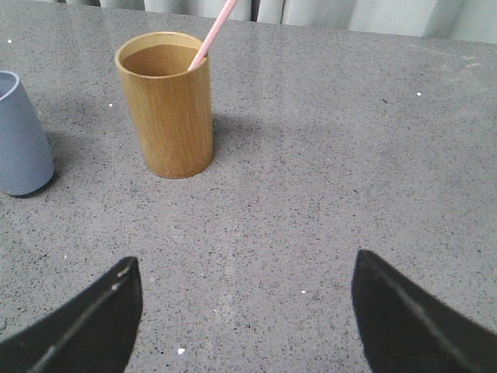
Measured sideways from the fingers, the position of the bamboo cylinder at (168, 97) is 7 cm left.
